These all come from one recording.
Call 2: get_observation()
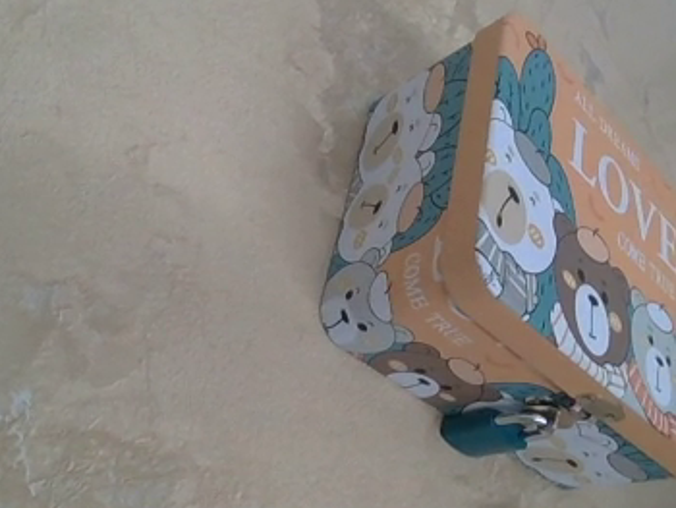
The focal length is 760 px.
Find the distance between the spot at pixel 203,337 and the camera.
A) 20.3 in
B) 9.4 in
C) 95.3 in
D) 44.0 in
B
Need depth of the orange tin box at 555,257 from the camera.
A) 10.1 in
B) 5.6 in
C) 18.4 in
A
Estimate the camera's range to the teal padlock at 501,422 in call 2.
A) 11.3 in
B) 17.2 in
A
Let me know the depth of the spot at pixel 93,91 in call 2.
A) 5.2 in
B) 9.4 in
B
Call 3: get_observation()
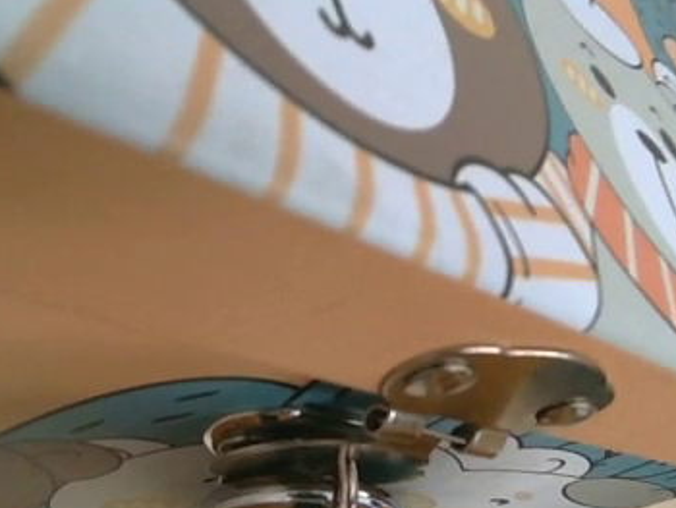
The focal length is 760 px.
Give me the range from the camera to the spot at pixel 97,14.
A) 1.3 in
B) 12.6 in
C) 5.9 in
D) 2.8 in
A
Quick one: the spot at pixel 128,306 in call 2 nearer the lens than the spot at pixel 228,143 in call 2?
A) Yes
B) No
A
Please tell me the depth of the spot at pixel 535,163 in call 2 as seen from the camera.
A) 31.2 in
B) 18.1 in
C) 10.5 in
C
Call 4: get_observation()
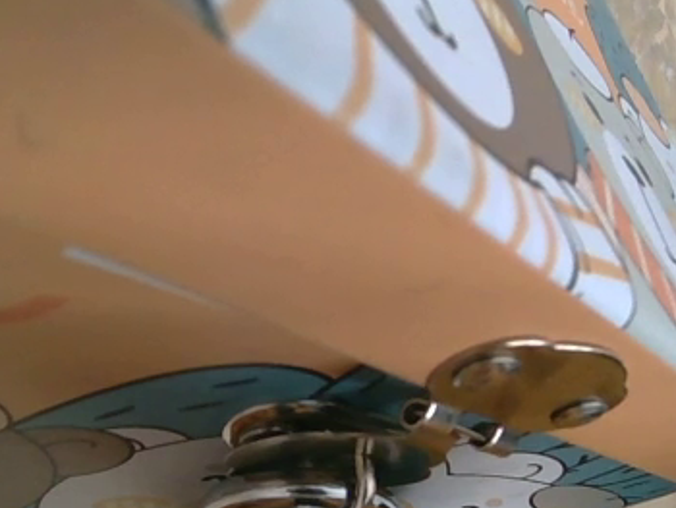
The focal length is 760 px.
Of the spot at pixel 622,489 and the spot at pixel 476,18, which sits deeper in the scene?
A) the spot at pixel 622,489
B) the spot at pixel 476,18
A
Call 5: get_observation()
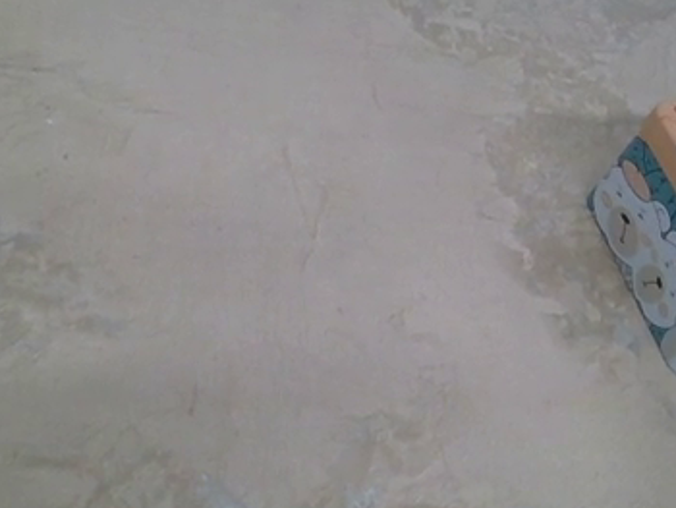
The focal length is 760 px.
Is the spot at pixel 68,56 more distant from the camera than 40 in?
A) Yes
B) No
B
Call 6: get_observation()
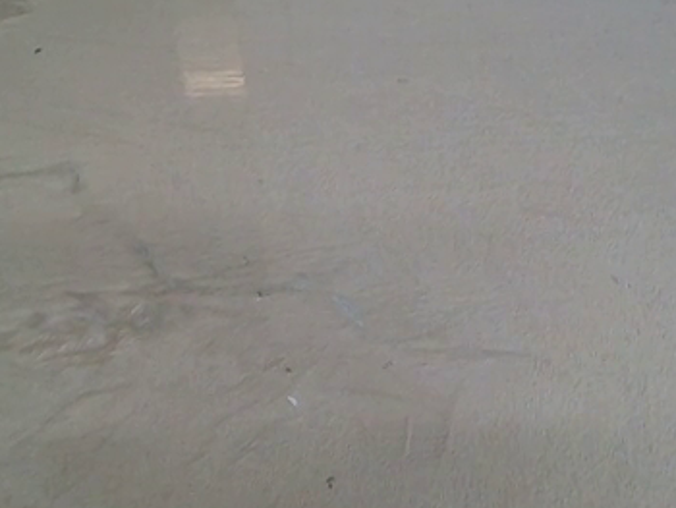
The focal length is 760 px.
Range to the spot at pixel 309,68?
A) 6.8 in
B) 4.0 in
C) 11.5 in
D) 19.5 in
C
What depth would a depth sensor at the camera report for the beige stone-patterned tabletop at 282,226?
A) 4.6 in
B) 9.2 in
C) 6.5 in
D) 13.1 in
B
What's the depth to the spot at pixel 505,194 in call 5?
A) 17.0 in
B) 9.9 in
A
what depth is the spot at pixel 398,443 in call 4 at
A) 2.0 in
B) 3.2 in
B
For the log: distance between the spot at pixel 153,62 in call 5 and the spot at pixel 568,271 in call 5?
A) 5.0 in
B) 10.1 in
B
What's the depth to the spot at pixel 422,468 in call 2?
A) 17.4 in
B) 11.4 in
B
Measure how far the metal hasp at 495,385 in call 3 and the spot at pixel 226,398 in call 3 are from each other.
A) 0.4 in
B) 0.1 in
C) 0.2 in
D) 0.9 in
D
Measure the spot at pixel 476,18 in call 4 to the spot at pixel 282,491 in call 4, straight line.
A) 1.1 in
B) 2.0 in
B
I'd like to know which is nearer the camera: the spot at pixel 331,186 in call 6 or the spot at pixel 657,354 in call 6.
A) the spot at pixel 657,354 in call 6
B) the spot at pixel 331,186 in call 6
A
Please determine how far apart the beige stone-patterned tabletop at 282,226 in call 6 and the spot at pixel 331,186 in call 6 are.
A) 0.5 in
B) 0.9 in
B
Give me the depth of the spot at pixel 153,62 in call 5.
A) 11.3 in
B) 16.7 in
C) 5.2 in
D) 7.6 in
B
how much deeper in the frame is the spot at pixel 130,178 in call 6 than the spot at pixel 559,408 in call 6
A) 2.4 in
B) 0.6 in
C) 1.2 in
A
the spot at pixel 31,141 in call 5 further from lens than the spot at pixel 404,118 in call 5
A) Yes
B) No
B
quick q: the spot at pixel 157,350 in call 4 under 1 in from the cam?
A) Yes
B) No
B
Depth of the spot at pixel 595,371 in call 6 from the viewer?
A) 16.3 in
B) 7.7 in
B
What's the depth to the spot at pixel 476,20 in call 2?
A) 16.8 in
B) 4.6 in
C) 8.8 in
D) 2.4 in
A
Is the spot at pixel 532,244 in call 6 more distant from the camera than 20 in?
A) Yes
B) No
B
